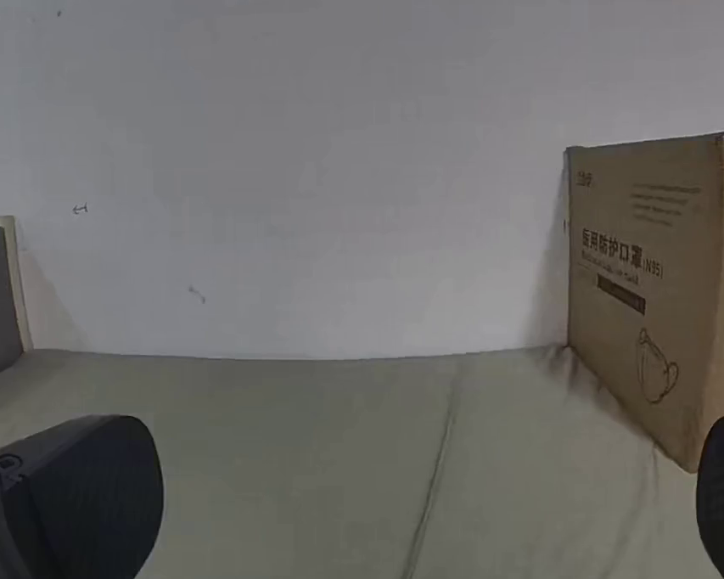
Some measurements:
- Now find how far the spot at [582, 70] is from the spot at [687, 527]. [mm] Format: JSON
- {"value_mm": 985}
- What depth does the camera see the spot at [296, 129] at? [mm] Format: JSON
- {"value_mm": 1073}
- How far does the spot at [131, 134] lie from the point of view of this shot? [mm] Format: JSON
- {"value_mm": 1098}
- I'd like the distance from the camera to the spot at [9, 172]. [mm] Format: JSON
- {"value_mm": 1145}
- i need the depth for the spot at [292, 541]
[mm] Format: JSON
- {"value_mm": 569}
- Please tell me whether the spot at [292, 199] or the spot at [687, 527] is farther from the camera. Format: JSON
- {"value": "spot at [292, 199]"}
